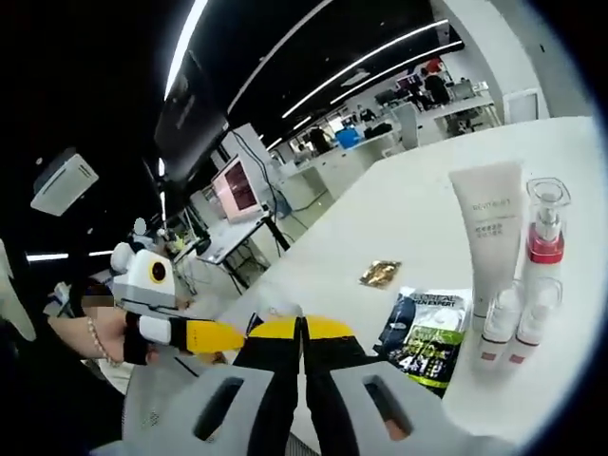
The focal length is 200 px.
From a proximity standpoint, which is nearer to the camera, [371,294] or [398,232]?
[371,294]

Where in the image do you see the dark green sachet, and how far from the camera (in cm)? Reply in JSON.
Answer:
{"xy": [427, 326], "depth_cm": 19.6}

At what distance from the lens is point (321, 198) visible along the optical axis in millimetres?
3953

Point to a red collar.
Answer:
(543,231)

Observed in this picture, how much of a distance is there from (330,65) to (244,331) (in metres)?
4.781

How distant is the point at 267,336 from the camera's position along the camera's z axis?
0.274ft

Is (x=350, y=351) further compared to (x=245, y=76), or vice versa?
(x=245, y=76)

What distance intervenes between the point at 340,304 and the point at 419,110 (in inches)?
134.21

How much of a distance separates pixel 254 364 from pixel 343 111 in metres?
5.892

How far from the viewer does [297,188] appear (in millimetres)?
3848

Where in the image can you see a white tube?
(486,232)

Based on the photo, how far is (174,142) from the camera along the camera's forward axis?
689 millimetres

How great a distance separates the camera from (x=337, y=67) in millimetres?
3431

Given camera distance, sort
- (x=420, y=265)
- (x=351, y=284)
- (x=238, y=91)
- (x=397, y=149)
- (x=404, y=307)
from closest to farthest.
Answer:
(x=404, y=307) < (x=420, y=265) < (x=351, y=284) < (x=397, y=149) < (x=238, y=91)

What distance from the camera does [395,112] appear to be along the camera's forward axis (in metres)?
2.694

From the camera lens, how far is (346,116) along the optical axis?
4.843m

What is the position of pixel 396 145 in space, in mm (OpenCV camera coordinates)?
(1194, -1043, 2172)

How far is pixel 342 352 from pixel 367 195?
717 mm

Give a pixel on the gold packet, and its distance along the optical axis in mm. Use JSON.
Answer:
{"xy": [380, 275], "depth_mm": 339}

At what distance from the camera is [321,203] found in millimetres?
3683

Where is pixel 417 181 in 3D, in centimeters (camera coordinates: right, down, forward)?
(37.9, -15.3, 56.8)
